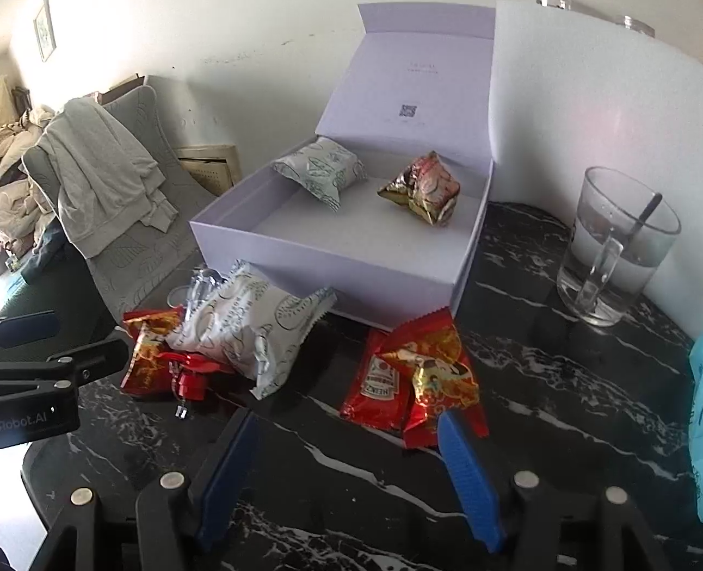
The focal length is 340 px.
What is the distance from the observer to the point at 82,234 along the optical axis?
60.0 centimetres

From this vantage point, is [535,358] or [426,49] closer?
[535,358]

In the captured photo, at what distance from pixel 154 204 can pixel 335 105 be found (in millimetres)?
653

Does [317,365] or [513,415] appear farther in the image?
[317,365]

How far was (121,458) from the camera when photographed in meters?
0.171

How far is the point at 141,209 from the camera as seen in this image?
0.763 m

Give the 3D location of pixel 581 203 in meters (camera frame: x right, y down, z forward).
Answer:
(0.170, -0.066, 0.201)

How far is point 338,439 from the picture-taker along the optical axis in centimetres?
18.3

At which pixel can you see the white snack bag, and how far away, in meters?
(247, 328), 0.193 meters

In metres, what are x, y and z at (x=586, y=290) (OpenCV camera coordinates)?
(0.178, -0.001, 0.210)

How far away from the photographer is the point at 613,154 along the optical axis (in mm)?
233

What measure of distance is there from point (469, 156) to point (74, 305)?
3.270 feet

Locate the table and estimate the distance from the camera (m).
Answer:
(541,382), 0.198 m

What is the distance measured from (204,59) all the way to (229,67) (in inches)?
4.07

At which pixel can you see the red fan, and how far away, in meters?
(187, 368), 0.197 meters

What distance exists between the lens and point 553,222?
339mm

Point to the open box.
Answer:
[351,251]

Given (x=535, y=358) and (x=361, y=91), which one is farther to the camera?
(x=361, y=91)

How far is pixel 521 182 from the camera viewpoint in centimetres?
34.1

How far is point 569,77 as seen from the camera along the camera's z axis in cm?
23.3

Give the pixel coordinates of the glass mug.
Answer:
[614,251]

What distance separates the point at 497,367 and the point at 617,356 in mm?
116
